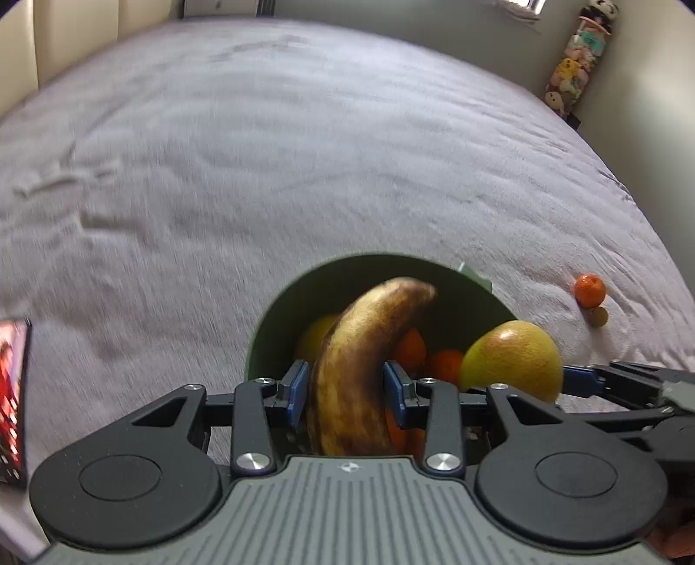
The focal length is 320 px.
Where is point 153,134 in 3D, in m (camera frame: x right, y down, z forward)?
(-0.288, -0.231, 0.374)

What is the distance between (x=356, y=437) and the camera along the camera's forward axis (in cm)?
12.0

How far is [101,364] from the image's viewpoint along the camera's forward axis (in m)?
0.195

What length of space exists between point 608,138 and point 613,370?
2.318 m

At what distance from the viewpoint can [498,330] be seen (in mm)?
153

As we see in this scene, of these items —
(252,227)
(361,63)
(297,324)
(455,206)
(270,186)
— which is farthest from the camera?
(361,63)

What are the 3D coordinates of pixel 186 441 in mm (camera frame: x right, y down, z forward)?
(-38, 35, 63)

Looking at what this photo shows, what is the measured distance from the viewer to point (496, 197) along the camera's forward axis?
44.3cm

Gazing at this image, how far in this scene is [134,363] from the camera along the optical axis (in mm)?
204

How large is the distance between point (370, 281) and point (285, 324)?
71mm

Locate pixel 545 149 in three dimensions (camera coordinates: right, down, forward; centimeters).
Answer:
(51.9, -37.4, 68.4)

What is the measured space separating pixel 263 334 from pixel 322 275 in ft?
0.186

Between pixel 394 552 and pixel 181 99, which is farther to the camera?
pixel 181 99

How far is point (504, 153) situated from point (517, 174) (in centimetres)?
7.6

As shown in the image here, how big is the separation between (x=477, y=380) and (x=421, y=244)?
0.217 m

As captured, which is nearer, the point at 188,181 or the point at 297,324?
the point at 297,324

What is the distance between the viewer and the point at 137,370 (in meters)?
0.202

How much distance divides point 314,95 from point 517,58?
2108 mm

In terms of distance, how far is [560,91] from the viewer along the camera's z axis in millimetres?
1668

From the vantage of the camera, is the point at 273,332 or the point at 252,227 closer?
the point at 273,332

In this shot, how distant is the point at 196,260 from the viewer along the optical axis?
269 mm

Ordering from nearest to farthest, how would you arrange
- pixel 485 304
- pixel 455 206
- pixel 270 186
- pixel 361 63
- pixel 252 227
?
pixel 485 304 < pixel 252 227 < pixel 270 186 < pixel 455 206 < pixel 361 63

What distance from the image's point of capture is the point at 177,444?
2.41 inches
